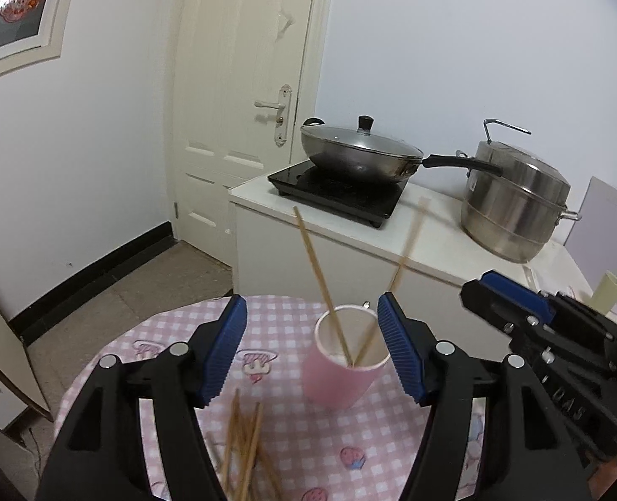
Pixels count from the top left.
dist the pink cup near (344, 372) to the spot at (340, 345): 62 mm
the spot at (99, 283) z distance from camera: 1180 mm
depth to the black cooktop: 552 mm
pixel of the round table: (151, 334)
